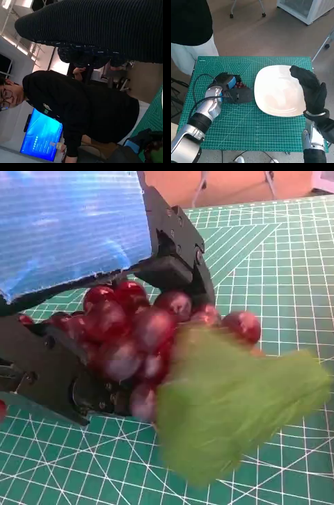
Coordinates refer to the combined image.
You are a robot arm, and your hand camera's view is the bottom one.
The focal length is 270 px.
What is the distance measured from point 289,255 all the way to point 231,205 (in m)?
0.101

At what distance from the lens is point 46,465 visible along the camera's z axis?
133 mm

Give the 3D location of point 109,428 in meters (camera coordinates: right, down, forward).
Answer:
(-0.030, 0.047, 0.140)

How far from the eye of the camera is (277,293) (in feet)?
0.610

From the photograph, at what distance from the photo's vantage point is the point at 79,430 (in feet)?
0.465

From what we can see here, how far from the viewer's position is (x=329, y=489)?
110 mm

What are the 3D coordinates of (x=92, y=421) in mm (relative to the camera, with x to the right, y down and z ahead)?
(-40, 45, 144)

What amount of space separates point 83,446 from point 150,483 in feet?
0.131

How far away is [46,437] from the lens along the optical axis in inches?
5.61

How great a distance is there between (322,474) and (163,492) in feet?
0.217

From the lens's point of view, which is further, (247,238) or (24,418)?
(247,238)

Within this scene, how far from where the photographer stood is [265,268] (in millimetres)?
204

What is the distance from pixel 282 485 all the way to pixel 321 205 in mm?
241

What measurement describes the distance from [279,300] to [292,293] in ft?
0.038

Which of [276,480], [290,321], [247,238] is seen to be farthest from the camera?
[247,238]

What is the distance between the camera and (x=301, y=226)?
0.764 ft

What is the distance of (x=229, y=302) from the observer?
187 mm

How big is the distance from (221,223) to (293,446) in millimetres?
205

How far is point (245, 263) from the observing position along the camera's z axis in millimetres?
212

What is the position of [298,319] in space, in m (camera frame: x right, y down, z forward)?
(0.079, -0.012, 0.169)

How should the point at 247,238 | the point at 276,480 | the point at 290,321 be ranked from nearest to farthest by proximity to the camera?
the point at 276,480 → the point at 290,321 → the point at 247,238

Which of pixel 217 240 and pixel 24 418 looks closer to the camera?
pixel 24 418

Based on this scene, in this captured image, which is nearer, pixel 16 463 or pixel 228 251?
pixel 16 463
